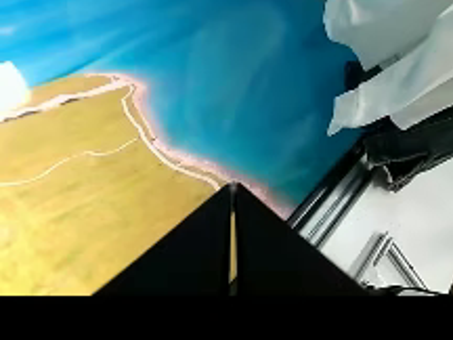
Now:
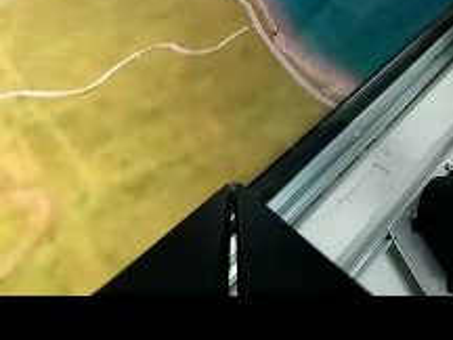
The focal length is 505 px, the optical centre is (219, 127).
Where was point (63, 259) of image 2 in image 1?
out of view
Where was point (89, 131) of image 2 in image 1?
[64, 285]
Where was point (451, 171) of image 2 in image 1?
[367, 287]
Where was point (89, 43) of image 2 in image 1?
[62, 214]
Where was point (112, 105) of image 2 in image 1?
[82, 262]
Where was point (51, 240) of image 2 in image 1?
out of view
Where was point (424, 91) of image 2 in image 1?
[335, 222]
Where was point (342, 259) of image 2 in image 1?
out of view
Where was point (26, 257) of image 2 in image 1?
out of view
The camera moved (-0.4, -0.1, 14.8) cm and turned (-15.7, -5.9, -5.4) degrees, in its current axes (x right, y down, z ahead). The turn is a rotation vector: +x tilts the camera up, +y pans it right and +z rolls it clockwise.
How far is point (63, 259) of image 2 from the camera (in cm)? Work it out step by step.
In image 1: out of view, so can't triangulate
Depth by eye ≈ 41.7 cm
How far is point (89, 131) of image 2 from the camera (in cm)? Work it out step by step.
In image 1: (64, 285)
Lens distortion: small
Without the rotation = (64, 285) rotated by (15.7, 5.9, 5.4) degrees = (118, 128)
Disparity in x = 118 − 89 = 29 px
Pixels from centre = 118 − 219 = -101 px
Depth = (focal length × move right − pixels from centre × move ahead) ÷ disparity = (505 × (-0.4) − (-101) × 14.8) ÷ 29 = (-202 − (-1494.8)) ÷ 29 = 1292.8 ÷ 29 = 44.6 cm
